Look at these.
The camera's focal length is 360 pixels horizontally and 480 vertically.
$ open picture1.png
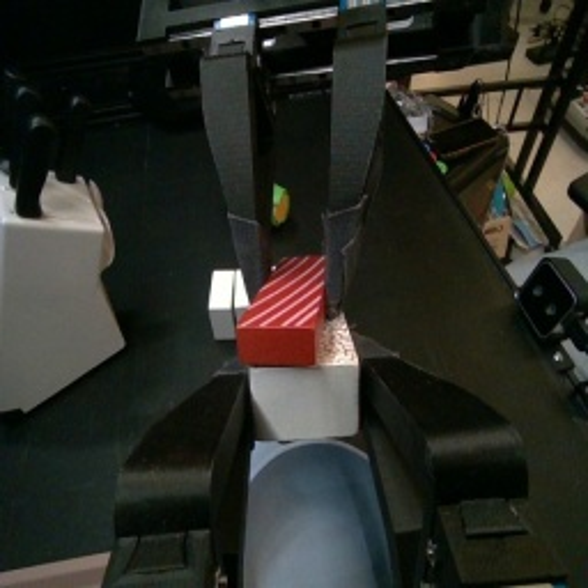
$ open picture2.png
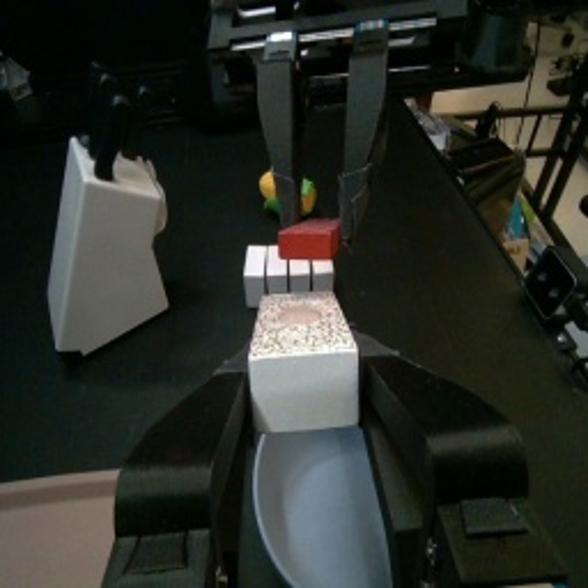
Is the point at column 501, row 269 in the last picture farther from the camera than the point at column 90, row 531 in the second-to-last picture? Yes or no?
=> Yes
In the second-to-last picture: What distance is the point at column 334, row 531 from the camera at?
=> Around 9.9 in
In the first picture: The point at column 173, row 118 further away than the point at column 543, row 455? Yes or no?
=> Yes
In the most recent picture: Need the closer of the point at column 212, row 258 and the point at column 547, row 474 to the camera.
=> The point at column 547, row 474
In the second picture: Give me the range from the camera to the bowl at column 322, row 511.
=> Around 10.4 in
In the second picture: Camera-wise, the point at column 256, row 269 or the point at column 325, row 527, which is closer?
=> The point at column 325, row 527
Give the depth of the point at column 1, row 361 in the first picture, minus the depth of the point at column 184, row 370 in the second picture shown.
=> -3.0 in
